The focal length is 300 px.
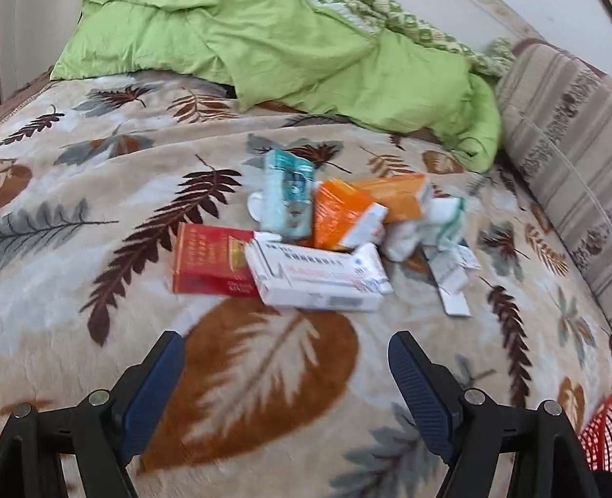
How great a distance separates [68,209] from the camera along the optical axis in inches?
8.56

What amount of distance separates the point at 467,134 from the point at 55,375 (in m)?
0.843

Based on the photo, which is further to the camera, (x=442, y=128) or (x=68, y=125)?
(x=442, y=128)

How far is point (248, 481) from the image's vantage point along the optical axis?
0.129 metres

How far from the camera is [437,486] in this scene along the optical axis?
0.148m

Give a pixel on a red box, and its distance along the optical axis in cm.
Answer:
(211, 265), 20.7 cm

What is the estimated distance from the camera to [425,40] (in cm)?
63.8

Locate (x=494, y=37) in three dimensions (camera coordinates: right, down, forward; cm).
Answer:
(74.1, -81.1, 77.5)

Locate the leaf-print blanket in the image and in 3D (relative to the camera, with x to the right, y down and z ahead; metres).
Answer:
[44,270], at (-0.204, 0.016, 0.170)

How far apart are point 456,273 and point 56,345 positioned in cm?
34.8

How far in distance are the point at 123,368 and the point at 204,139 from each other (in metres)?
0.295

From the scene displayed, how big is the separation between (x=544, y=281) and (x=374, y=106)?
0.476 meters

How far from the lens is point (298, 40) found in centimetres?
47.0

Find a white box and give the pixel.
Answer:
[318, 278]

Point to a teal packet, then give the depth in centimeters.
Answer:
(289, 194), 26.6 centimeters

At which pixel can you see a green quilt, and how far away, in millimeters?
(279, 40), 451 millimeters

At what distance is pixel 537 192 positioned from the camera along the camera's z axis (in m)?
0.598

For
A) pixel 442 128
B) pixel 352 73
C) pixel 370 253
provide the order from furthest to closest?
1. pixel 442 128
2. pixel 352 73
3. pixel 370 253

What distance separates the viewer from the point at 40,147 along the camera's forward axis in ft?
0.886

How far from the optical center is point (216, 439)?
14.1 cm

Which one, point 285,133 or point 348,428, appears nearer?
point 348,428

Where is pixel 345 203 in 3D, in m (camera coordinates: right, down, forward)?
(0.035, -0.040, 0.259)
